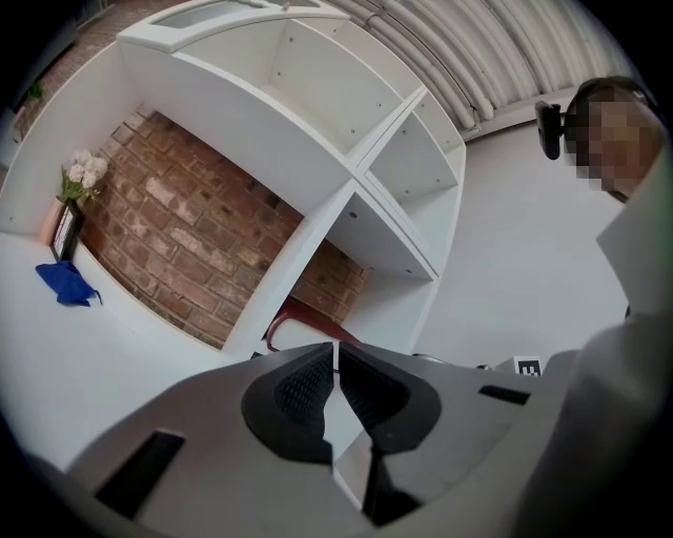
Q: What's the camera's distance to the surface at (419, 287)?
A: 32.1 cm, roughly.
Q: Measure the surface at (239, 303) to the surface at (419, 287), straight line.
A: Best guess: 45.6 cm.
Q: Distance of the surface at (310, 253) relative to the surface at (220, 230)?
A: Straight line: 34.6 cm.
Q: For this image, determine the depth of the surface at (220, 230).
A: Looks like 36.5 cm.
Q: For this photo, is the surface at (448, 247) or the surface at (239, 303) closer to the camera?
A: The surface at (448, 247) is closer to the camera.
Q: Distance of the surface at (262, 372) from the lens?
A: Approximately 6.1 cm.
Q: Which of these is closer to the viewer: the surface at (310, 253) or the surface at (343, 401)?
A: Closer: the surface at (310, 253)
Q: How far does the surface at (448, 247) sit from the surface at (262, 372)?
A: Straight line: 40.7 cm.
